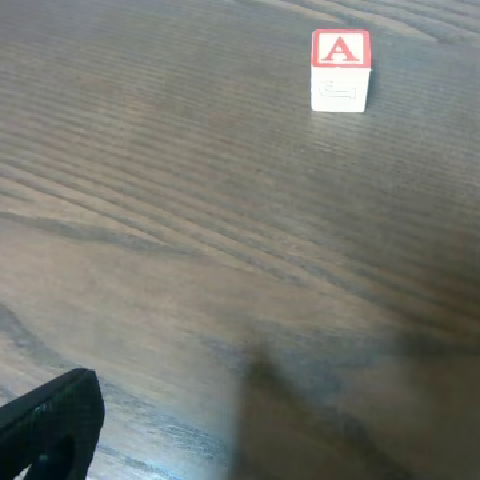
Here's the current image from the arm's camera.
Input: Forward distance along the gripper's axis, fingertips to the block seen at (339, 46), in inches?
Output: 6.8
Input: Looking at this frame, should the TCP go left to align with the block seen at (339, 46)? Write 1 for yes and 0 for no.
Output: 0
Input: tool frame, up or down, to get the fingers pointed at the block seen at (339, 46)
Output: up
